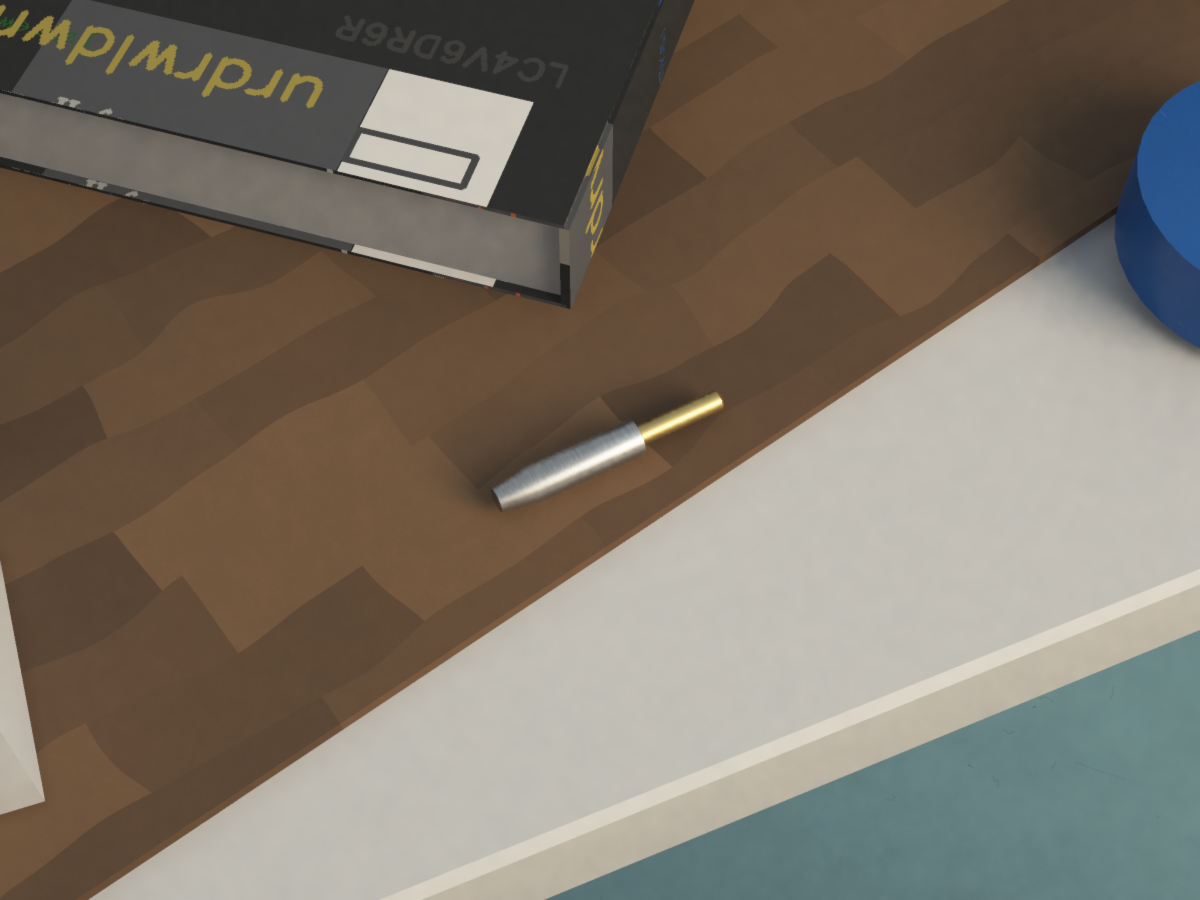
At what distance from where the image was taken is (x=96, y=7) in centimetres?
37.5

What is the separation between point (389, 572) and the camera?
0.332m

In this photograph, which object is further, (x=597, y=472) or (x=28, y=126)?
(x=28, y=126)

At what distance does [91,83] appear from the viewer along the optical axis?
1.192 feet

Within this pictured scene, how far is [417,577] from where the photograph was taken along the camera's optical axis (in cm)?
33.2

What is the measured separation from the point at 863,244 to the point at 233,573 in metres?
0.141

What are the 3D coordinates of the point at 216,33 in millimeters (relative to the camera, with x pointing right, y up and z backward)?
(-77, 83, -371)

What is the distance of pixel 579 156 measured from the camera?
1.159ft

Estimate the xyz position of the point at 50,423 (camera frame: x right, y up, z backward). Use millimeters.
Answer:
(-104, 5, -350)

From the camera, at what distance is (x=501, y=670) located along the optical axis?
325 millimetres

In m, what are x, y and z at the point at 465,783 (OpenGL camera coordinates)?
(-0.023, -0.056, -0.313)

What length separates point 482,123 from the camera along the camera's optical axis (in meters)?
0.358

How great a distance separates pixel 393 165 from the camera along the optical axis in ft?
1.154

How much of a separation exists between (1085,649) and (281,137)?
179 mm

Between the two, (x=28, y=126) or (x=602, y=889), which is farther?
(x=602, y=889)

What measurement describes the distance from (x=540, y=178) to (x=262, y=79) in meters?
0.061

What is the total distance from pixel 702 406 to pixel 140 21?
139 mm

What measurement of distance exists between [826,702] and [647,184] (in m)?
0.120

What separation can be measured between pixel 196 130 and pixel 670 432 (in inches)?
4.27

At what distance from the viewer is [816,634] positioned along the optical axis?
329 millimetres

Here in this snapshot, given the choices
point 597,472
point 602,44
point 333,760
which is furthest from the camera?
point 602,44

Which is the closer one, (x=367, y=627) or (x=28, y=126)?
(x=367, y=627)

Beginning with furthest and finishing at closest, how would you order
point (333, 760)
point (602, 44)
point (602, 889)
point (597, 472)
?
point (602, 889) → point (602, 44) → point (597, 472) → point (333, 760)
